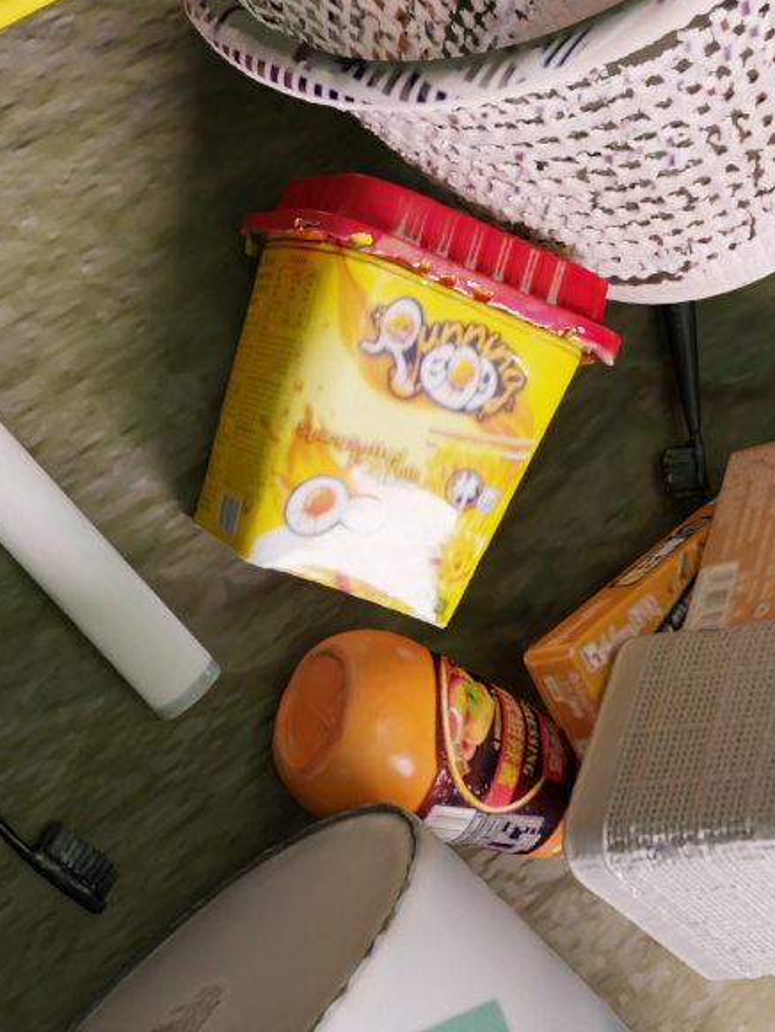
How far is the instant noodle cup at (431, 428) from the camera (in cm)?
54.3
